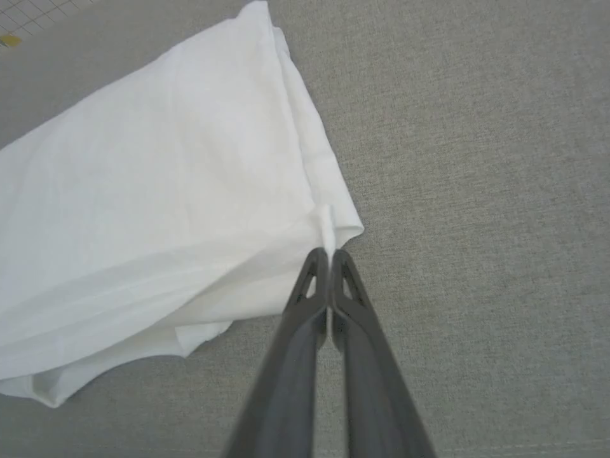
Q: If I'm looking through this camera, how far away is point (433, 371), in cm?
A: 14.1
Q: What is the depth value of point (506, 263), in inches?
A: 5.6
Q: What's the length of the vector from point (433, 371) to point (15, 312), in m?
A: 0.257
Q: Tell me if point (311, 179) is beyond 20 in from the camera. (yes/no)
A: No
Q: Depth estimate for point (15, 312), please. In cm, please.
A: 20.4
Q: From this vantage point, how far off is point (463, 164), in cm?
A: 15.9
